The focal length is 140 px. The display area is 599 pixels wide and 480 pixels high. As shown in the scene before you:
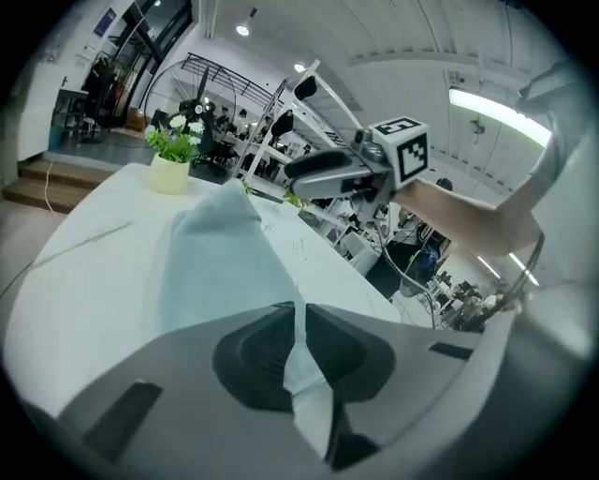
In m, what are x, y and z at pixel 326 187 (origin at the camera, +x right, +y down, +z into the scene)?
(0.034, -0.061, 0.169)

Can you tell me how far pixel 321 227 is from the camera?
3001 millimetres

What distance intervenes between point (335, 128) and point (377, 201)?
2310 mm

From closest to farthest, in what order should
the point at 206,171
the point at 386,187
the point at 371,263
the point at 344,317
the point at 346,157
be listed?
1. the point at 344,317
2. the point at 386,187
3. the point at 346,157
4. the point at 371,263
5. the point at 206,171

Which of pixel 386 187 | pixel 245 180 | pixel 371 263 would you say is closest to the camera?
pixel 386 187

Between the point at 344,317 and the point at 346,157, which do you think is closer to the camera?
the point at 344,317

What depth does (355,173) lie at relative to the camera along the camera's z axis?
0.153 meters

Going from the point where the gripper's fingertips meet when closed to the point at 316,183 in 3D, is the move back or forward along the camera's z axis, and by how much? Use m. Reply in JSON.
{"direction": "forward", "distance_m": 0.057}

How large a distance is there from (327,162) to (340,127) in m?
2.096

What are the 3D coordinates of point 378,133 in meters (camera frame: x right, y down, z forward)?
(0.102, -0.131, 0.142)

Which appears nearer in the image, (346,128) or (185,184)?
(185,184)

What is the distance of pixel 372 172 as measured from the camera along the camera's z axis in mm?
146

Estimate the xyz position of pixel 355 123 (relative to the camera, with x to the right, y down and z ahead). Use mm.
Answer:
(661, -1324, 1325)

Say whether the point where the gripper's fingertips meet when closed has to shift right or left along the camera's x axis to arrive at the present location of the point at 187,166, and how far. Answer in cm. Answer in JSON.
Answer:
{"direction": "left", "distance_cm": 28.4}

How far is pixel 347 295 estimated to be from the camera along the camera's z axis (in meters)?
0.310

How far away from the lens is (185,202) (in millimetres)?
277

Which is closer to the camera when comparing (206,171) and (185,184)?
(185,184)

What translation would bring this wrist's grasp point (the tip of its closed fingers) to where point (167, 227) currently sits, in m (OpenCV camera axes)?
(-0.229, -0.069, 0.077)

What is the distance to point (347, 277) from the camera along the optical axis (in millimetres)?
397

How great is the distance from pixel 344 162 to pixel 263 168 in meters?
2.711

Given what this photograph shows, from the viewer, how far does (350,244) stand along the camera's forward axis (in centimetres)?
189.6

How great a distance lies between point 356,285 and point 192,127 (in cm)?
59.0

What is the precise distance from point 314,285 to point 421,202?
0.814 ft

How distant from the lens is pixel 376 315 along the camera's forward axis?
292mm

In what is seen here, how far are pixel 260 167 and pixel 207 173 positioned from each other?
3.238 feet

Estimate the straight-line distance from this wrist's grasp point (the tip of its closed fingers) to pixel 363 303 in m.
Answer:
0.277

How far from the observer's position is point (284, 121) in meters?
0.974
